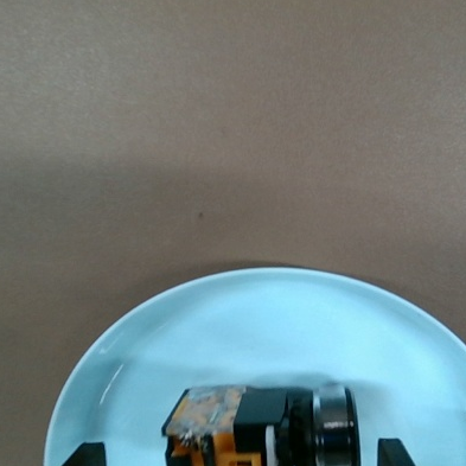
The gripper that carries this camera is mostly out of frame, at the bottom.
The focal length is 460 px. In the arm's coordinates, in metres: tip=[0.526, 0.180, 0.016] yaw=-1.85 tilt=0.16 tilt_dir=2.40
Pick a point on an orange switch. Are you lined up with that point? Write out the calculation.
Orange switch: pixel (260, 446)
Where the gripper would land: (245, 449)
Error right in the image: about 0.006 m
Error up in the image: about 0.008 m
Image right, in the arm's axes = (cos(yaw), sin(yaw)) = (cos(-1.85), sin(-1.85)) = (-0.276, -0.961)
Image up, in the arm's axes = (-sin(yaw), cos(yaw)) = (0.961, -0.276)
Move = error right * image right + error up * image up = 0.006 * (-0.276, -0.961) + 0.008 * (0.961, -0.276) = (0.006, -0.008) m
Goal = tip + move = (0.526, 0.180) + (0.006, -0.008) = (0.532, 0.172) m
Distance to move = sqrt(0.006^2 + (-0.008)^2) = 0.010 m
Lined up (within 0.02 m)? 0.010 < 0.02, so yes
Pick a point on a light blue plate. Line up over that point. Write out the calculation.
Light blue plate: pixel (248, 330)
Where the gripper would land: (245, 449)
Error right in the image: about -0.001 m
Error up in the image: about 0.036 m
Image right, in the arm's axes = (cos(yaw), sin(yaw)) = (cos(-1.85), sin(-1.85)) = (-0.276, -0.961)
Image up, in the arm's axes = (-sin(yaw), cos(yaw)) = (0.961, -0.276)
Move = error right * image right + error up * image up = -0.001 * (-0.276, -0.961) + 0.036 * (0.961, -0.276) = (0.035, -0.009) m
Goal = tip + move = (0.526, 0.180) + (0.035, -0.009) = (0.561, 0.171) m
Distance to move = sqrt(0.035^2 + (-0.009)^2) = 0.036 m
Lined up before moving (within 0.02 m)? 0.036 >= 0.02, so no
